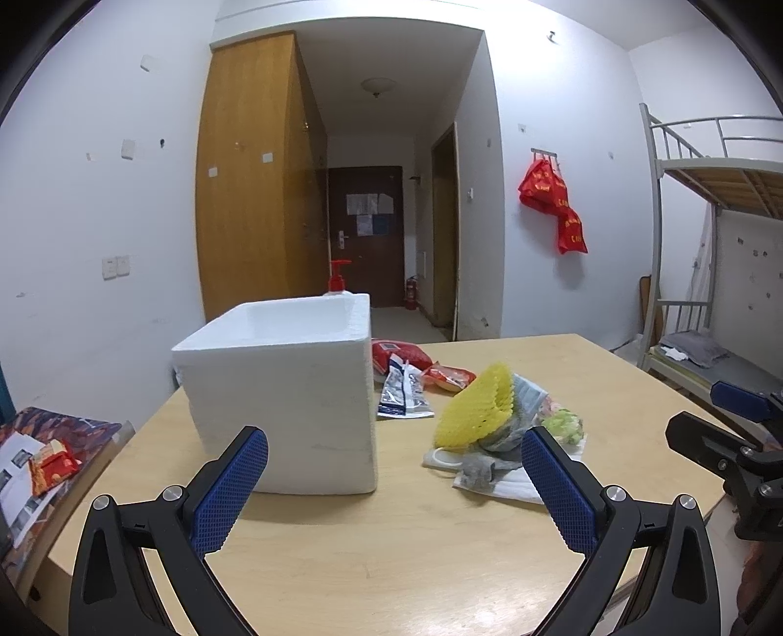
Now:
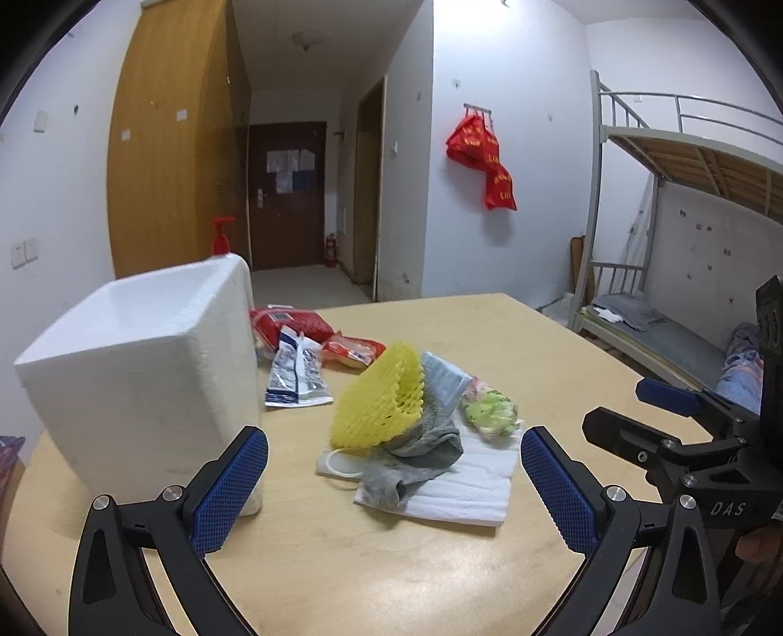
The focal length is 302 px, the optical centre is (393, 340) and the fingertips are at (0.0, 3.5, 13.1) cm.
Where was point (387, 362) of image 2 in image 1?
[487, 377]
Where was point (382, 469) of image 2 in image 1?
[479, 456]
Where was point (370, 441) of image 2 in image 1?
[468, 439]
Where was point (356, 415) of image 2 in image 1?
[458, 419]
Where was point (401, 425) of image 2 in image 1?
[494, 425]
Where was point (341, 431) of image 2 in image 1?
[444, 434]
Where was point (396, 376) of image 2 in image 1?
[495, 385]
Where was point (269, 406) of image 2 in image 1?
[381, 416]
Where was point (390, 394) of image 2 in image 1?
[490, 398]
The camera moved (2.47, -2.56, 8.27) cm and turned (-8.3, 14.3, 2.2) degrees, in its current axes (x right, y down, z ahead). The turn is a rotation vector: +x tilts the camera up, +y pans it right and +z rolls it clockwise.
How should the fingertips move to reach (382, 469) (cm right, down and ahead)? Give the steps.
In image 1: (479, 456)
Lens distortion: small
Corrected for the turn = (479, 456) rotated by (8.3, -14.3, -2.2) degrees = (403, 403)
Disparity in y = 403 − 469 = -66 px
Pixels from centre = 403 − 340 = 63 px
Depth = (focal length × move down − pixels from centre × move ahead) / disparity = (302 × (-2.56) − 63 × 8.27) / (-66) = (-773.12 − 521.01) / (-66) = -1294.13 / (-66) = 19.6 cm
Right of the camera ≈ -0.7 cm
Down from the camera ≈ 8.9 cm
Offset = (right, down, depth) − fingertips = (-0.7, 8.9, 19.6) − (0.0, 3.5, 13.1) = (-0.7, 5.4, 6.5) cm
Would the fingertips close on that exact spot? no
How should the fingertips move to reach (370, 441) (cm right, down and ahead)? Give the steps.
In image 1: (468, 439)
Lens distortion: small
Corrected for the turn = (468, 439) rotated by (8.3, -14.3, -2.2) degrees = (392, 389)
Disparity in y = 389 − 441 = -52 px
Pixels from centre = 389 − 340 = 49 px
Depth = (focal length × move down − pixels from centre × move ahead) / disparity = (302 × (-2.56) − 49 × 8.27) / (-52) = (-773.12 − 405.23) / (-52) = -1178.35 / (-52) = 22.7 cm
Right of the camera ≈ -1.8 cm
Down from the camera ≈ 7.9 cm
Offset = (right, down, depth) − fingertips = (-1.8, 7.9, 22.7) − (0.0, 3.5, 13.1) = (-1.8, 4.4, 9.6) cm
Would the fingertips close on that exact spot? no
